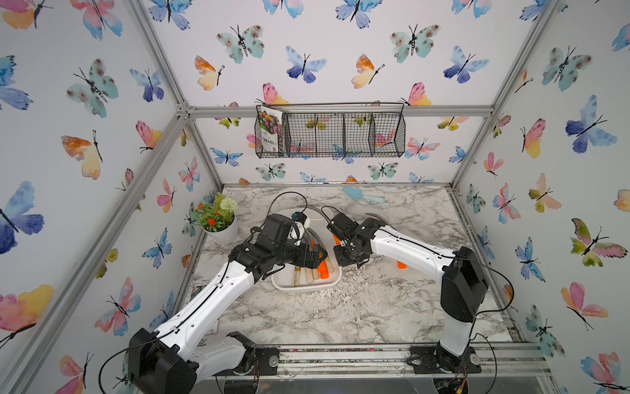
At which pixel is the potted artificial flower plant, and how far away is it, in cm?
(218, 220), 91.6 cm
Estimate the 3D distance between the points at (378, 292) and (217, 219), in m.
0.648
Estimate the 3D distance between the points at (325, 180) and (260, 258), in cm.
80.2
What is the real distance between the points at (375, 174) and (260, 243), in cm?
81.4
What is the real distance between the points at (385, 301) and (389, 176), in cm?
63.1
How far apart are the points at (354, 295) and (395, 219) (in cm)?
39.8
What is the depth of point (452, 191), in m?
1.265
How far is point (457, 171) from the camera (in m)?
1.198
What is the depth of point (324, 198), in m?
1.185
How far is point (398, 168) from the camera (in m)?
1.220
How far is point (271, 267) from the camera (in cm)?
57.3
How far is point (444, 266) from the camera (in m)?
0.484
